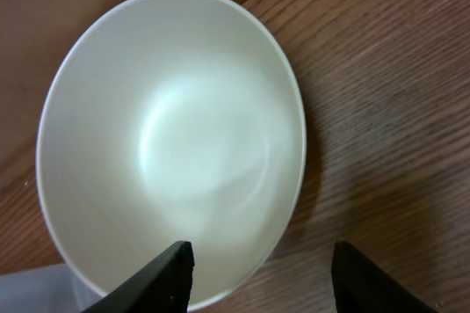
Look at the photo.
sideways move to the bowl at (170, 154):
left: 6.7cm
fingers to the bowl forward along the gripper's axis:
12.5cm
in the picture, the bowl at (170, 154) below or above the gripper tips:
above
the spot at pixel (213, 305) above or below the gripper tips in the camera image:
below
